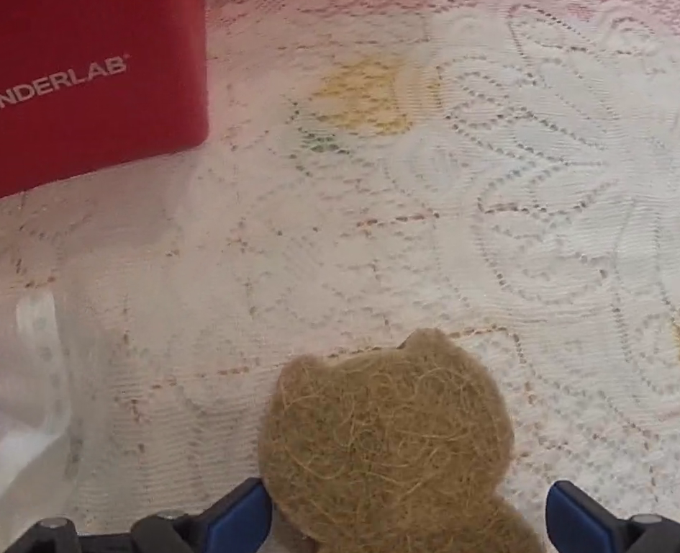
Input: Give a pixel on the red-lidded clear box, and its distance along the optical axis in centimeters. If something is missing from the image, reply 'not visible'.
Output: not visible
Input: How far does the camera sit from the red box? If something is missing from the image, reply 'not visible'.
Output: 15.5 cm.
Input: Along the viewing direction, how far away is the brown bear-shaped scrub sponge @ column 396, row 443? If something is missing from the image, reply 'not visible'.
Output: 17.2 cm.
